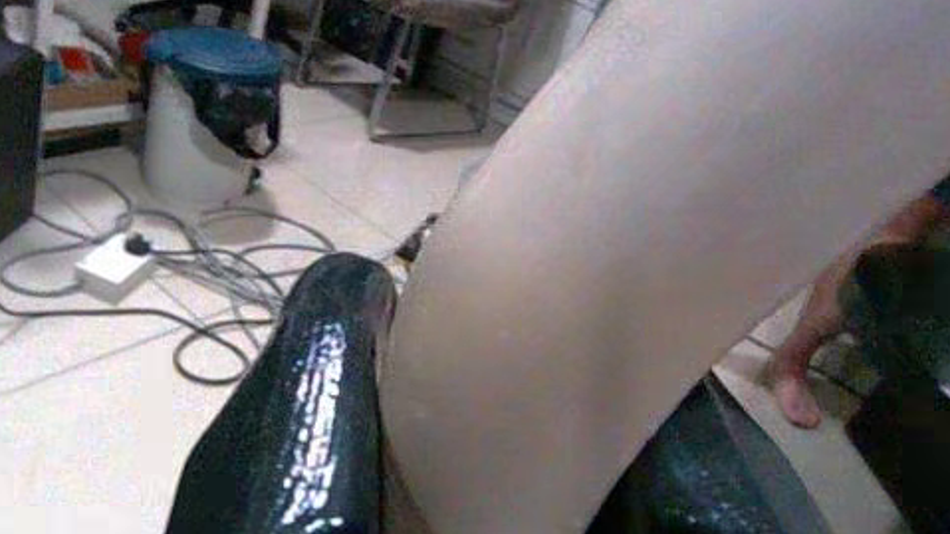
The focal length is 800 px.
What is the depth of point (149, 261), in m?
1.197
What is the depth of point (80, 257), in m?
1.193
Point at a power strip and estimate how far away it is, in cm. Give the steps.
Location: (114, 268)
Endpoints: (88, 290), (146, 243)
Size in pixels = √((146 - 88)² + (290 - 243)²) = 75 px
Actual size ≈ 11.1 cm
Distance from the camera = focal length · actual size / size in pixels = 800 · 11.1 / 75 = 118.4 cm
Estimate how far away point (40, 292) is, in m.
1.103
